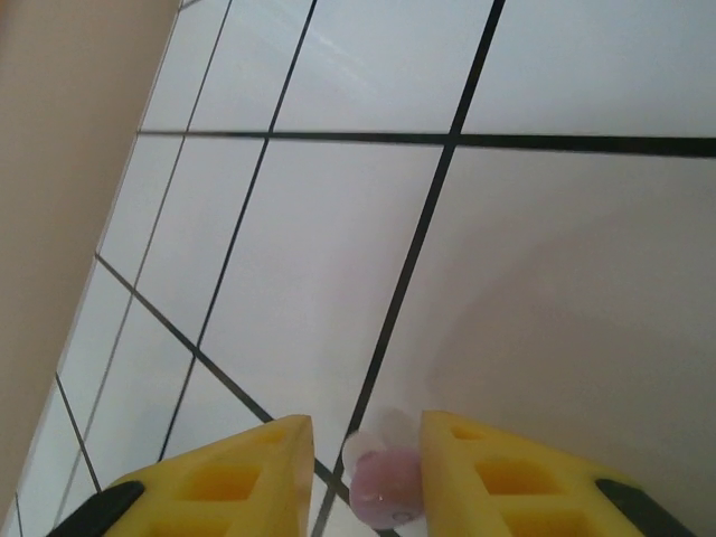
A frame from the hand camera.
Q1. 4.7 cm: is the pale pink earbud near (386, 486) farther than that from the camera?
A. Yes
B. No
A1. A

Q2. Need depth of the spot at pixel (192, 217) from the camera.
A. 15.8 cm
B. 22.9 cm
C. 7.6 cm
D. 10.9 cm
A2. B

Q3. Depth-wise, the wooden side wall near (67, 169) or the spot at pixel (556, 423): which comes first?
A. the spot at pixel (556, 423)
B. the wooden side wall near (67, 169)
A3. A

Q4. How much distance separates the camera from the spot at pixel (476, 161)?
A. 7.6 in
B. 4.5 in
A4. B

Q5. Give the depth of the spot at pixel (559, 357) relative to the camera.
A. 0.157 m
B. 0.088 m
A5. B

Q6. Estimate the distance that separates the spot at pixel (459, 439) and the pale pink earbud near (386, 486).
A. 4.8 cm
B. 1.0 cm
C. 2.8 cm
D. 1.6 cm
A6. C

